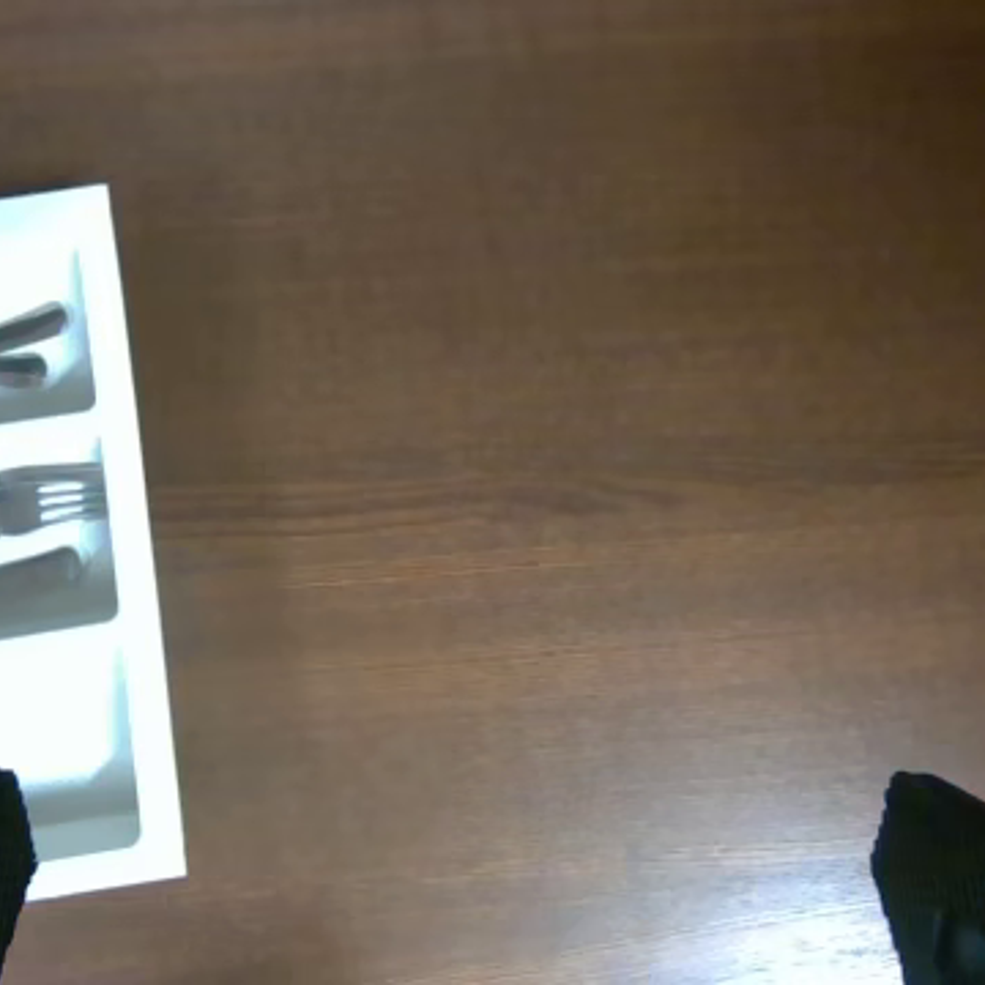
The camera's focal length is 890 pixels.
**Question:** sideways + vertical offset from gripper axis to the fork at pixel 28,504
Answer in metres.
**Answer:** 0.218 to the left, then 0.127 down

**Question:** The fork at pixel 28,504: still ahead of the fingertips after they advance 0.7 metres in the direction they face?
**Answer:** no

